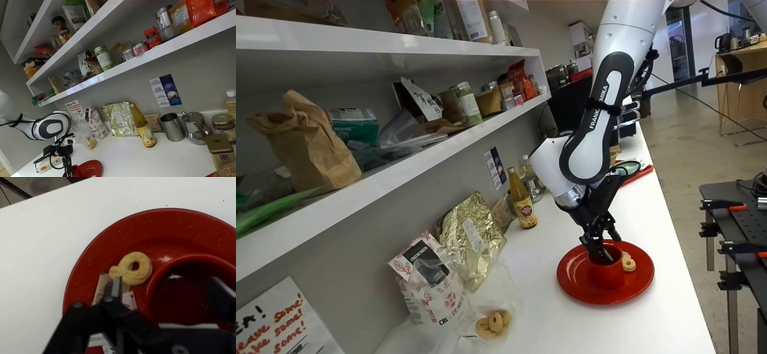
**Question:** How much depth separates the spot at [181, 333] from the spot at [107, 248]? Answer in a sentence.
**Answer:** The gap is 14.9 centimetres.

**Question:** Work out whether the plate at pixel [169, 222] or the cup at pixel [199, 257] is the more distant one. Answer in a sentence.
**Answer:** The plate is farther.

**Question:** Straight-line distance, the plate at pixel [169, 222] to the spot at [107, 248]? Tell me briefly.
**Answer:** Around 8.6 centimetres.

**Question:** Checking: how far is the spot at [5, 256] from my camera right now? Tell me briefly.
**Answer:** About 27.8 centimetres.

**Question:** Estimate how far from the lens the spot at [170, 211] is. Tell me briefly.
**Answer:** 21.8 centimetres or so.

**Question:** What's the as-the-crow-flies distance from the cup at pixel [199, 257] to the spot at [181, 333]? Answer in a sentence.
**Answer:** I get 9.3 centimetres.

**Question:** If I'm looking through this camera, how far away is the spot at [72, 241]? Answer in a sentence.
**Answer:** The camera is 26.1 centimetres from the spot at [72, 241].

